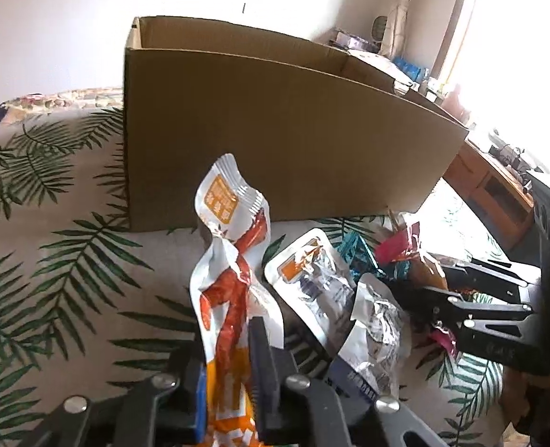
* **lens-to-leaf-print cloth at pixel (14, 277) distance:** 12.4 cm
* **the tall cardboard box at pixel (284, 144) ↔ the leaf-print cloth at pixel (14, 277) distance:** 19.1 cm
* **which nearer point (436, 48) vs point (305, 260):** point (305, 260)
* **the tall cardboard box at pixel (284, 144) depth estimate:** 17.6 cm
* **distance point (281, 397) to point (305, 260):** 11.2 cm
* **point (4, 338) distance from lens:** 9.6 cm
